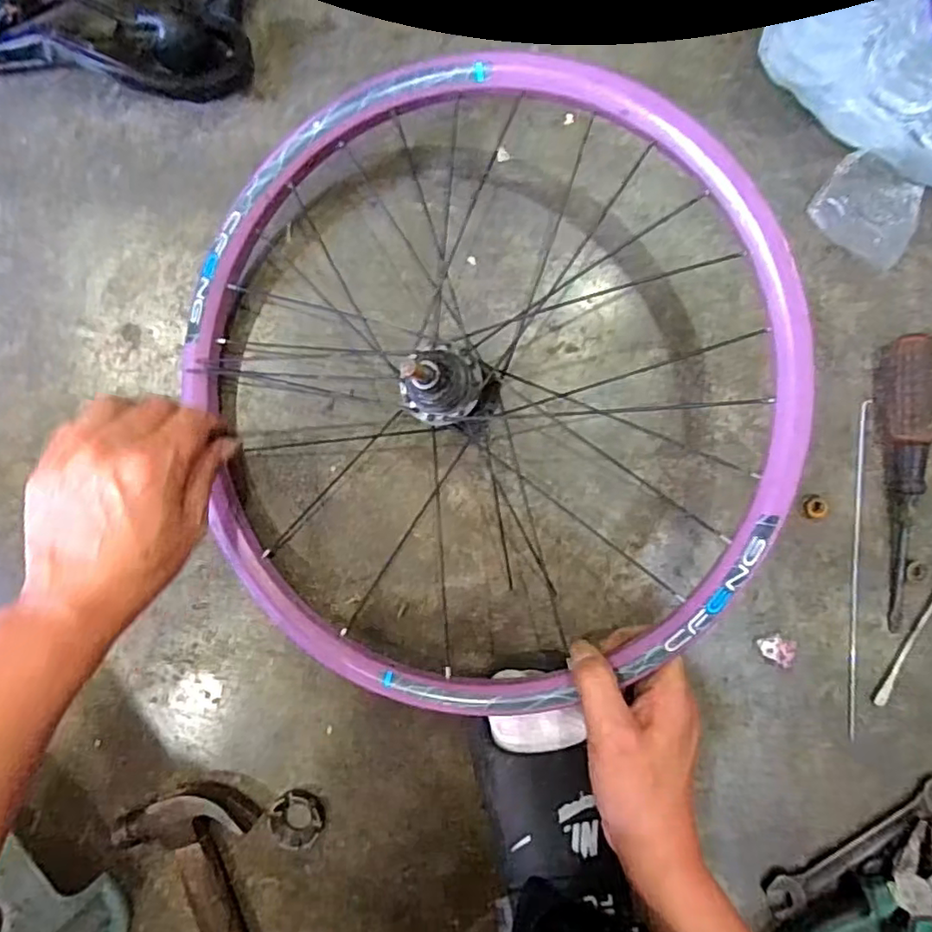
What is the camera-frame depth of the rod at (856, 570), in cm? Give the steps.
Edge pixels: (865, 401), (848, 737)
Actual size parallel to the image plane ≈ 25.3 cm
Size in pixels = √((865 − 848)² + (737 − 401)²) = 336 px
Focal length ≈ 610 px
Distance from the camera = focal length × actual size ÷ size in pixels = 610 × 25.3 ÷ 336 = 45.9 cm
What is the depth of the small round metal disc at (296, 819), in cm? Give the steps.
Edge pixels: (296, 788), (296, 850)
Actual size parallel to the image plane ≈ 4.8 cm
Size in pixels = 850 − 788 = 62 px
Distance from the camera = focal length × actual size ÷ size in pixels = 610 × 4.8 ÷ 62 = 47.2 cm
